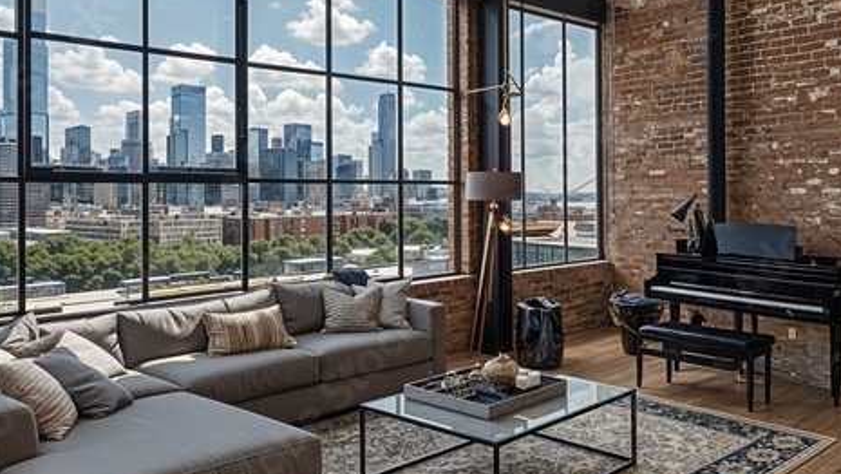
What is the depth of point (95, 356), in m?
4.23
